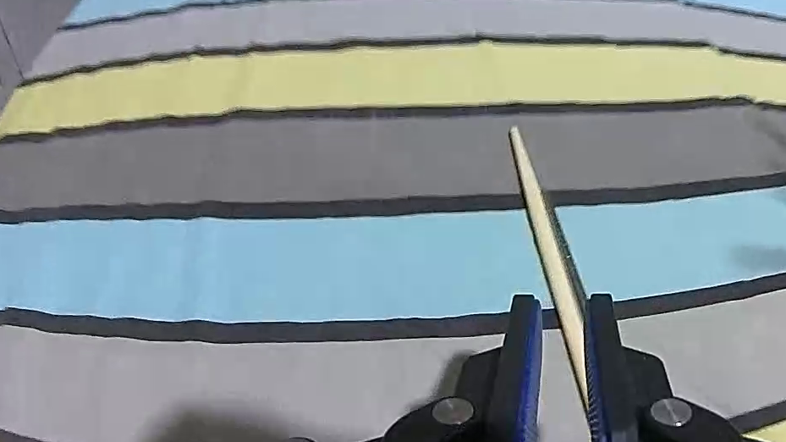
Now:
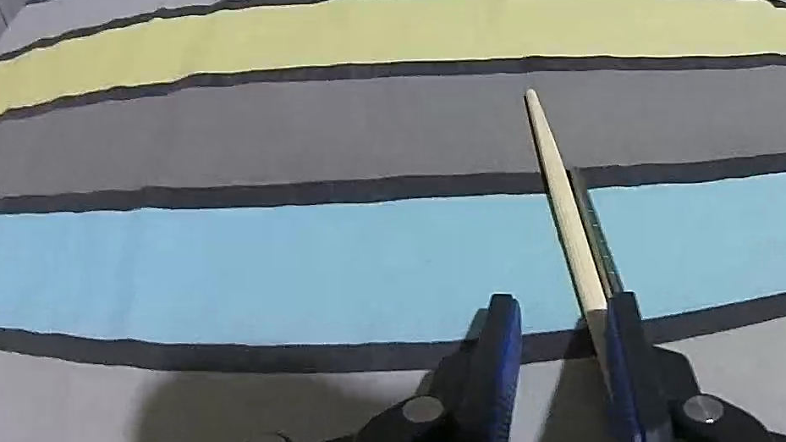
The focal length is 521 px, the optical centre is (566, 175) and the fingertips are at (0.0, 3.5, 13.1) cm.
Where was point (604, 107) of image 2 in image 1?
[572, 142]
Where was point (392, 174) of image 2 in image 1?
[404, 195]
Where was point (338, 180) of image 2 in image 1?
[363, 199]
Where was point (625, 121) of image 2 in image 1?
[587, 155]
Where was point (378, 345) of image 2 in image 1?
[401, 320]
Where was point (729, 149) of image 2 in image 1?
[673, 177]
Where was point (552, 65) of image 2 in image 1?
[530, 109]
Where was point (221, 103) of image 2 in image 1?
[261, 135]
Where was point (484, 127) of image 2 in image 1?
[475, 158]
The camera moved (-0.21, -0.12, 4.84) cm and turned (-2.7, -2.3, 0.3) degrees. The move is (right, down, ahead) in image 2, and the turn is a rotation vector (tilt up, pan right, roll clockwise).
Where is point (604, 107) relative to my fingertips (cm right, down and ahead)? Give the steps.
In image 1: (572, 142)
Lens distortion: too large to triangulate
Depth ~ 17.8 cm
Right of the camera = (x - centre x) * depth / focal length = (604 - 566) * 17.8 / 521 = 1.3 cm
Down from the camera = (y - centre y) * depth / focal length = (107 - 175) * 17.8 / 521 = -2.3 cm
From the fingertips = (right, down, depth) - fingertips = (1.3, -2.3, 17.8) - (0.0, 3.5, 13.1) = (1.3, -5.8, 4.7) cm
If I closed now, would that point be between the fingertips? no
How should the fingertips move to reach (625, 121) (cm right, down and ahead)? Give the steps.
In image 1: (587, 155)
Lens distortion: small
Corrected for the turn = (587, 155) rotated by (2.7, 2.3, -0.3) degrees = (608, 130)
Shift in x = 608 - 625 = -17 px
Pixels from centre = 608 - 566 = 42 px
Depth = (focal length * move right - pixels from centre * move ahead) / shift = (521 * (-0.21) - 42 * 4.84) / (-17) = (-109.41 - 203.28) / (-17) = -312.69 / (-17) = 18.4 cm
Right of the camera = (x - centre x) * depth / focal length = (625 - 566) * 18.4 / 521 = 2.1 cm
Down from the camera = (y - centre y) * depth / focal length = (121 - 175) * 18.4 / 521 = -1.9 cm
From the fingertips = (right, down, depth) - fingertips = (2.1, -1.9, 18.4) - (0.0, 3.5, 13.1) = (2.1, -5.4, 5.3) cm
If I closed now, would that point be between the fingertips? no
